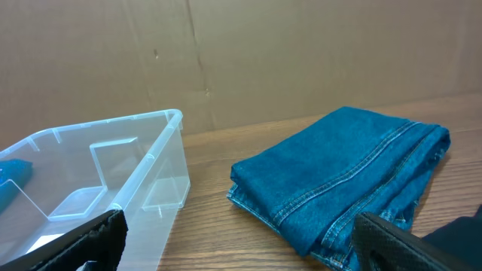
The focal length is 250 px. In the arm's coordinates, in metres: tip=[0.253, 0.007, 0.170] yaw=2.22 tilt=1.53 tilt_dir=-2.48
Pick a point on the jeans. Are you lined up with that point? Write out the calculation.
Jeans: at (350, 168)
Where the gripper would land if lowered straight down: below the picture
Offset right in the picture ≈ 0.126 m
Offset up in the picture ≈ 0.203 m
Picture right, in the arm's axes = (cos(yaw), sin(yaw)) = (cos(2.22), sin(2.22)) = (-0.605, 0.797)
Picture up, in the arm's axes = (-sin(yaw), cos(yaw)) = (-0.797, -0.605)
Move = offset right × picture right + offset up × picture up = 0.126 × (-0.605, 0.797) + 0.203 × (-0.797, -0.605) = (-0.238, -0.022) m
Target = tip + move = (0.253, 0.007) + (-0.238, -0.022) = (0.015, -0.015) m
Length of the move = √((-0.238)² + (-0.022)²) = 0.239 m
Lined up (within 0.02 m)? 0.239 ≥ 0.02, so no
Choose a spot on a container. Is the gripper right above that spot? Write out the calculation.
Container: at (108, 162)
Where the gripper would land if lowered straight down: below the picture
Offset right in the picture ≈ -0.266 m
Offset up in the picture ≈ 0.298 m
Picture right, in the arm's axes = (cos(yaw), sin(yaw)) = (cos(2.22), sin(2.22)) = (-0.605, 0.797)
Picture up, in the arm's axes = (-sin(yaw), cos(yaw)) = (-0.797, -0.605)
Move = offset right × picture right + offset up × picture up = -0.266 × (-0.605, 0.797) + 0.298 × (-0.797, -0.605) = (-0.077, -0.392) m
Target = tip + move = (0.253, 0.007) + (-0.077, -0.392) = (0.176, -0.385) m
Length of the move = √((-0.077)² + (-0.392)²) = 0.399 m
Lined up (within 0.02 m)? 0.399 ≥ 0.02, so no
